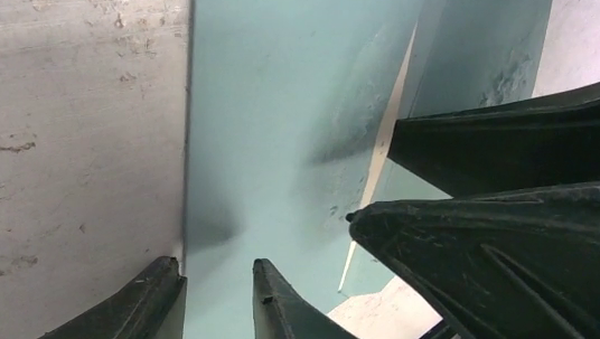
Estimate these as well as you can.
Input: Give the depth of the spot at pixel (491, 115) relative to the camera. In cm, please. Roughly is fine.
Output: 19 cm
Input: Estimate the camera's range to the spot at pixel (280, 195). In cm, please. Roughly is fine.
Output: 17 cm
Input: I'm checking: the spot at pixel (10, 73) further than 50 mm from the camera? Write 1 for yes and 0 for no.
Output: 1
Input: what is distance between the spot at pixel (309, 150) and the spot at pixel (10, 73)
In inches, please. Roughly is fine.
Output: 4 in
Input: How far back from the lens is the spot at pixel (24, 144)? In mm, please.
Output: 93 mm
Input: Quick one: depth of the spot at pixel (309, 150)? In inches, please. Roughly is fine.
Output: 7 in
